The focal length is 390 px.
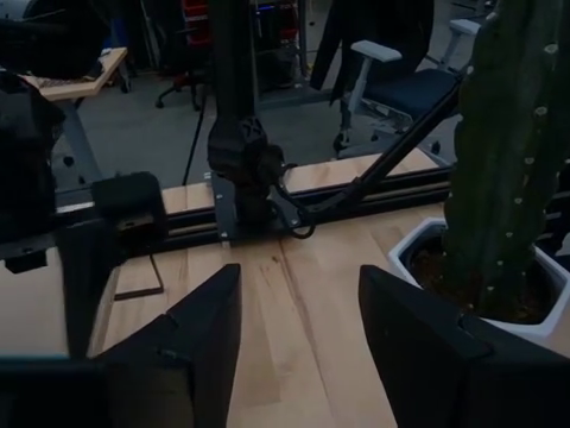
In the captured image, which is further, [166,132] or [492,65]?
[166,132]

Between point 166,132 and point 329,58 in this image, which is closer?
point 329,58

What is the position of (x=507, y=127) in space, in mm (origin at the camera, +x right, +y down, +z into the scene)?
(135, -52, 239)

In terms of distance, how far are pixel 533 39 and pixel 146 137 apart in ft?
10.253

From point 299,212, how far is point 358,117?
2.072 metres

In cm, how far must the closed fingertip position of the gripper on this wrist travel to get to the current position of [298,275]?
42.8

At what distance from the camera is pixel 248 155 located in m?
0.522

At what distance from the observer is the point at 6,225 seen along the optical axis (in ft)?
0.685

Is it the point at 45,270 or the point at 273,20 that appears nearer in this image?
the point at 45,270

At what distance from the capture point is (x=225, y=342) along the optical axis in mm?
81

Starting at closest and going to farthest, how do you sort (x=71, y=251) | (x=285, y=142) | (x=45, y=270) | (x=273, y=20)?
(x=71, y=251)
(x=45, y=270)
(x=285, y=142)
(x=273, y=20)

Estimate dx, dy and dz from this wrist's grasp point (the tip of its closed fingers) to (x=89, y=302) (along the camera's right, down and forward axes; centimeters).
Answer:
(-11.2, 2.9, 9.6)

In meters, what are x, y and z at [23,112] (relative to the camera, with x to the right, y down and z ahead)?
(-0.130, -0.051, 0.184)

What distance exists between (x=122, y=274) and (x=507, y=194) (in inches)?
19.41

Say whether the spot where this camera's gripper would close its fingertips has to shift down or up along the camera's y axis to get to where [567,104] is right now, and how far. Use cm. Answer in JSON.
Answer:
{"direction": "up", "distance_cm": 8.2}

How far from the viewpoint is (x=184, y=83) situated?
368.9cm

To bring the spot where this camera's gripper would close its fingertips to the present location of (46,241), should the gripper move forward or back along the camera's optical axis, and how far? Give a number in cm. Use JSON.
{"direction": "forward", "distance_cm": 11.4}

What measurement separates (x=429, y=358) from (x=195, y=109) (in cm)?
361.2

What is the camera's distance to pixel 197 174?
98.79 inches

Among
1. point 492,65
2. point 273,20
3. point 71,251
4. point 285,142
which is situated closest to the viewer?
point 71,251

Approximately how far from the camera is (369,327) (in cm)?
9.7

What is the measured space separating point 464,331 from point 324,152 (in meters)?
2.519

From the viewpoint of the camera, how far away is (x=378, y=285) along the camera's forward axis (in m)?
0.091

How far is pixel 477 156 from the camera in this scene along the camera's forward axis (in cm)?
26.3

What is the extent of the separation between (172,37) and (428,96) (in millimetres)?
2502

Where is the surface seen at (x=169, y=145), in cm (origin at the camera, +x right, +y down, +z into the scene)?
(-88.2, -51.8, 288.4)

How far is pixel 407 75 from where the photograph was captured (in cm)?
216.8
